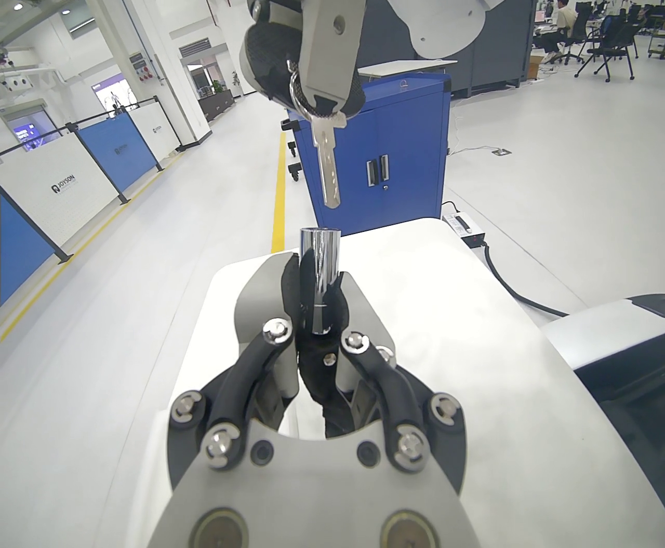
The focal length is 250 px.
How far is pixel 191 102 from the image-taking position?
5183 mm

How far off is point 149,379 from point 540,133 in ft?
12.113

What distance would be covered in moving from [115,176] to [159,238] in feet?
7.648

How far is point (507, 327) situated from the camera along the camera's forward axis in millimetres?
367

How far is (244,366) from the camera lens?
0.257ft

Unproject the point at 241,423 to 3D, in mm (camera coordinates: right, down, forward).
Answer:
(-20, 38, 65)

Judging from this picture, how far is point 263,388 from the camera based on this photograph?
0.078m

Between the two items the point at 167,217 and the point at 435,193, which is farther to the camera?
the point at 167,217

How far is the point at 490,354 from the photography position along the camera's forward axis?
1.135 feet

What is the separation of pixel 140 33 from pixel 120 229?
13.522 ft

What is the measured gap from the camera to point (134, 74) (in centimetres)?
450.9

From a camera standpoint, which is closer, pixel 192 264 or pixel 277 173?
pixel 192 264

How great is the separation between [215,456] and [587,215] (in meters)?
2.101

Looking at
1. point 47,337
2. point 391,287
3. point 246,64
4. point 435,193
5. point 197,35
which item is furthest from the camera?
point 197,35

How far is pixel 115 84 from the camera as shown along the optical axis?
469.3 centimetres

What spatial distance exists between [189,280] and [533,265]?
2072 mm

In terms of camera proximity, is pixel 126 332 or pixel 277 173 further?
pixel 277 173

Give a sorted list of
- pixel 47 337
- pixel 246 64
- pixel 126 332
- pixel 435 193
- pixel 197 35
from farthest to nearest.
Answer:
pixel 197 35
pixel 47 337
pixel 126 332
pixel 435 193
pixel 246 64

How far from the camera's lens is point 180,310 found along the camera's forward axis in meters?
1.545

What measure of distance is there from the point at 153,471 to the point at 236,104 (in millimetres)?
8358

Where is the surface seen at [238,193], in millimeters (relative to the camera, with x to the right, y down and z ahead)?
(-891, -945, 2760)

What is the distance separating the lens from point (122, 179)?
379.9 cm

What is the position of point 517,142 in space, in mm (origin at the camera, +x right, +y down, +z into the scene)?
(1860, -1272, 2201)
